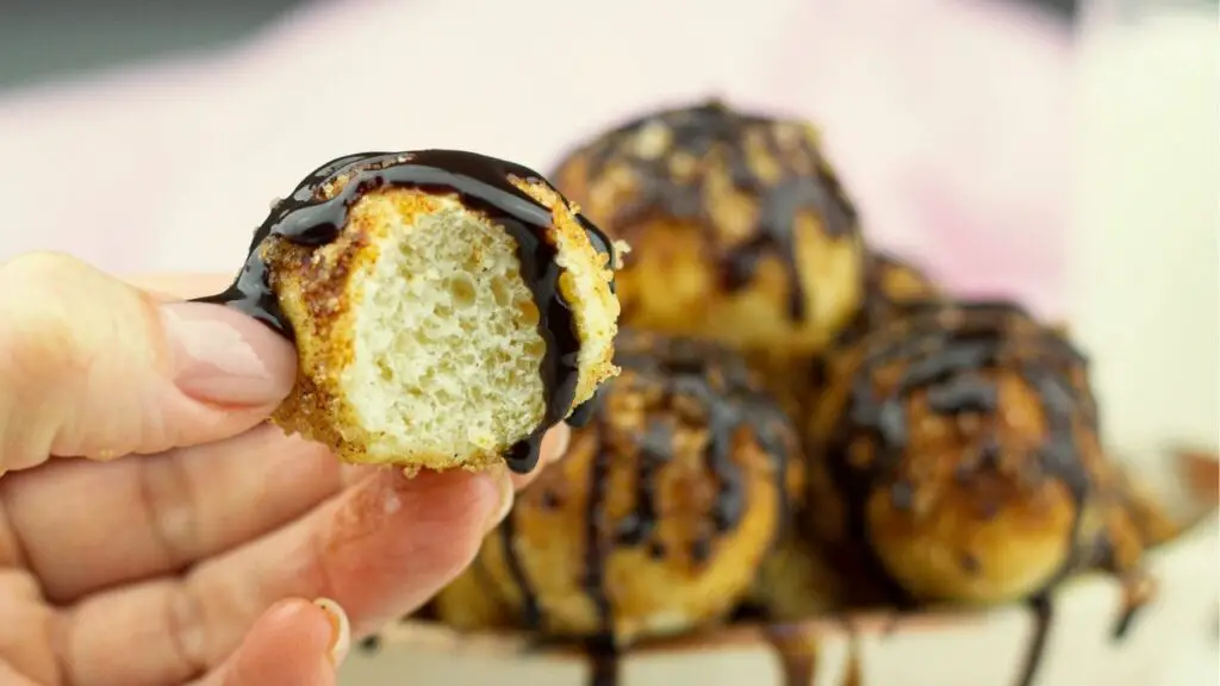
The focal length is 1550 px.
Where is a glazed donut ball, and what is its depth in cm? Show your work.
Pixel: (434, 307)
Opposite edges: (243, 272), (612, 341)
Apparent span = √((612 − 243)² + (341 − 272)²) = 375 px
True span ≈ 3.6 cm
Distance from the camera = focal length × true span / apparent span = 1550 × 3.6 / 375 = 14.9 cm
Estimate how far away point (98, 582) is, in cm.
20.1
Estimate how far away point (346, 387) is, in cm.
14.6
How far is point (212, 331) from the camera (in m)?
0.145
